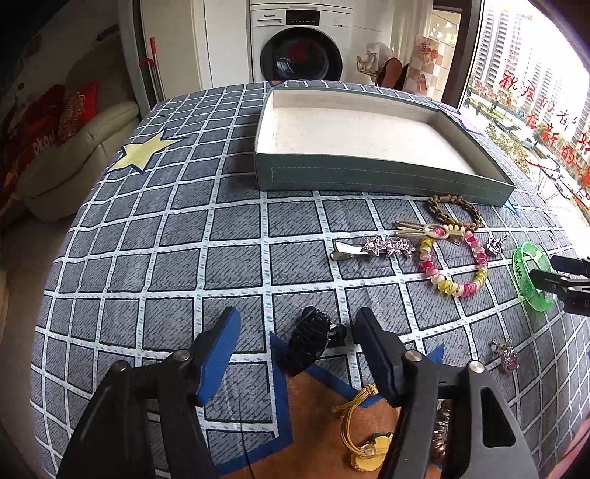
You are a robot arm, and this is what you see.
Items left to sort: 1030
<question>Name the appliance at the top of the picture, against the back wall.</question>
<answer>A washing machine</answer>
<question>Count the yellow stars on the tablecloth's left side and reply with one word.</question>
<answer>One</answer>
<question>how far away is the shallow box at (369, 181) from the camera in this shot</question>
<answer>around 175 mm</answer>
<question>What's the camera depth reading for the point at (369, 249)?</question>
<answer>around 144 mm</answer>
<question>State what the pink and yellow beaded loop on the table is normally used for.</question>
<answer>Wearing as jewellery</answer>
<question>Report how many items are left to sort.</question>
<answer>There are 1030 items left to sort.</answer>
